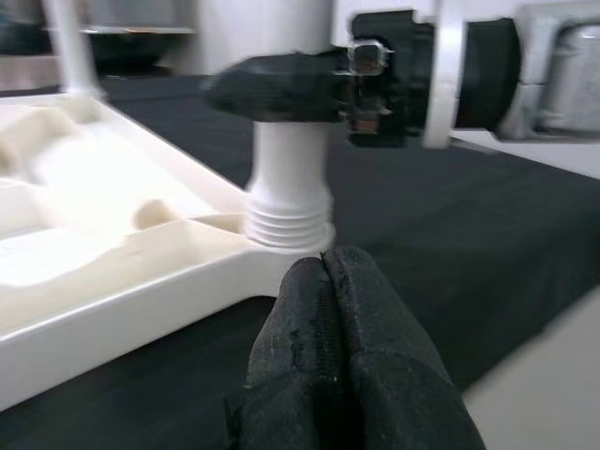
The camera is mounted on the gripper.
i need the depth for the spot at pixel x=465, y=247
[cm]
Answer: 30.5 cm.
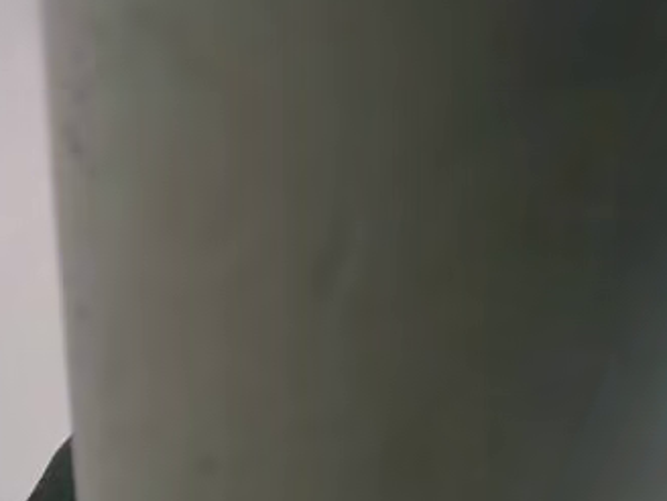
i need the depth for the spot at pixel x=159, y=137
[cm]
Answer: 7.7 cm.
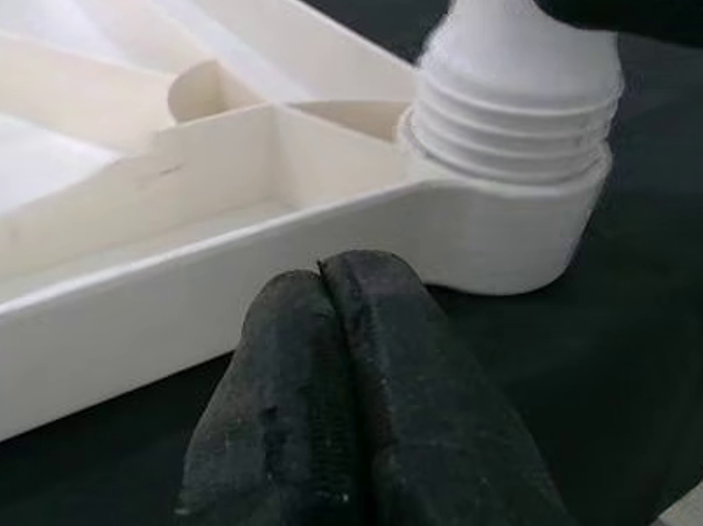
i need the depth for the spot at pixel x=301, y=117
[cm]
Answer: 18.4 cm.
